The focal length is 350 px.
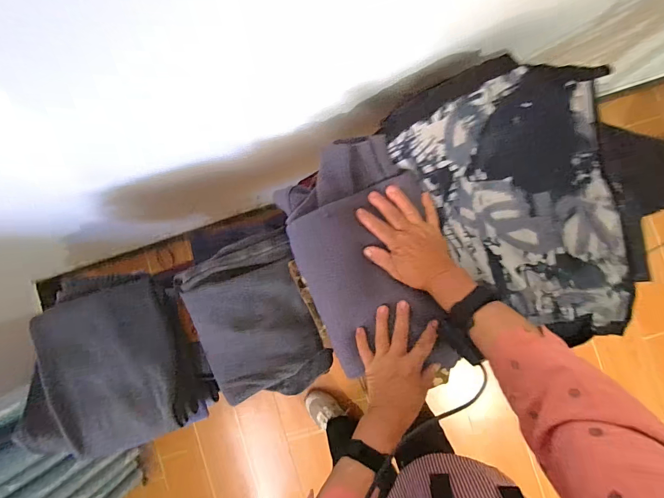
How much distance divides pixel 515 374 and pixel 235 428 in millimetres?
1116

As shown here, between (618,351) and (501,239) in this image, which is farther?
(618,351)

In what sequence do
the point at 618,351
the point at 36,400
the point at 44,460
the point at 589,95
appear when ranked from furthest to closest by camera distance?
the point at 618,351 > the point at 44,460 > the point at 36,400 > the point at 589,95

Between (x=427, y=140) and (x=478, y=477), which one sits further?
(x=478, y=477)

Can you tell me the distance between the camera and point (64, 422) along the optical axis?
1.826 ft

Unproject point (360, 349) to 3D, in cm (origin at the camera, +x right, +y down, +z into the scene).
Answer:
(4.3, 15.0, 53.1)

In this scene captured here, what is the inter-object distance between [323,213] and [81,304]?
42.6 centimetres

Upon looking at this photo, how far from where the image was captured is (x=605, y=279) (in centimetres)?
45.4

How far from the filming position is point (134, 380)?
0.568 m

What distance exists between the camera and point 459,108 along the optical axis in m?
0.477

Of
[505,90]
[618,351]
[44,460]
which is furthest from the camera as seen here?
[618,351]

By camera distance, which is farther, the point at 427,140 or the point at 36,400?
the point at 36,400

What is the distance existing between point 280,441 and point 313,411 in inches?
8.23

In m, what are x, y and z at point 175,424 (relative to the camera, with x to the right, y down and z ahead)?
(-0.251, 0.282, 0.576)

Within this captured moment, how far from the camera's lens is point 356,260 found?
0.535 meters

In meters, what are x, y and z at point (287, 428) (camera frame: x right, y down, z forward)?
(-0.154, 0.624, 1.241)

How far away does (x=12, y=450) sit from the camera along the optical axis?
30.56 inches

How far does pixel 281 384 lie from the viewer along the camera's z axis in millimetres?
592

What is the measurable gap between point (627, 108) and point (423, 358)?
3.795ft

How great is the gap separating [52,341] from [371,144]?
58.7cm

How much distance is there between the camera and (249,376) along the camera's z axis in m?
0.586

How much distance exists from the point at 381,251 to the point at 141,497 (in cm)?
129.4

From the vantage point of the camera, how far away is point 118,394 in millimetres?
564
